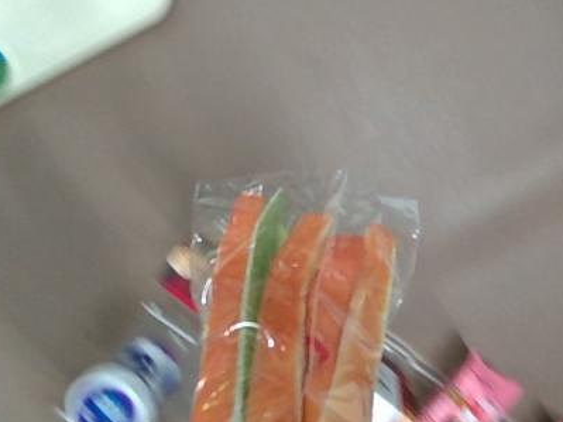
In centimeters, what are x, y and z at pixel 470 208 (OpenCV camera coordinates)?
(18.3, -0.3, 51.3)

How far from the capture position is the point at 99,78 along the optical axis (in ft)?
1.777

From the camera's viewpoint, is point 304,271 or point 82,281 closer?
point 304,271

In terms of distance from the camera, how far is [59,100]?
0.548 meters

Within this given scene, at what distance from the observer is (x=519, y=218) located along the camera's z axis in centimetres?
50.8

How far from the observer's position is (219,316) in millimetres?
138

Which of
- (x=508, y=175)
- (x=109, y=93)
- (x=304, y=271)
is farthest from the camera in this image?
(x=109, y=93)

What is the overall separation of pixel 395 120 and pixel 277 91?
0.116 metres

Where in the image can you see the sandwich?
[287,367]

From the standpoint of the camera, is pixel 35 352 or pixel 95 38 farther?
pixel 35 352

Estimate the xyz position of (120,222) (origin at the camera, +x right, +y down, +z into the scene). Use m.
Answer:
(-0.157, 0.011, 0.552)

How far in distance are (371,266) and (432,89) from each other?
390mm

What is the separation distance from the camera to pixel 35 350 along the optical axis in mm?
573

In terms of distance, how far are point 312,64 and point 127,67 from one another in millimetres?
177

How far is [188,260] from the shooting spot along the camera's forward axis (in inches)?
16.97

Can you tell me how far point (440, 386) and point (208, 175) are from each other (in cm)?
31.0

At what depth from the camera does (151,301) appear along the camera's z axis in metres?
0.554

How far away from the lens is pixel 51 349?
1.872 feet
